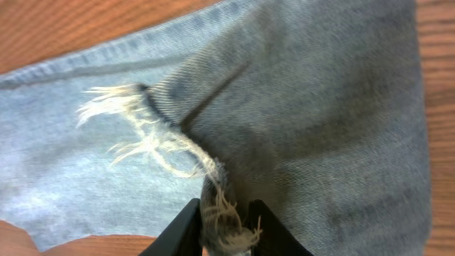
Query: what's the in-plane offset to the denim from the tool tip's line
(Unit: cm) Reply in plain English.
Result: Shift 3.8 cm to the right and 3.8 cm up.
Query: Going 15 cm along the direction the fingers point: short of the denim still?
Result: no
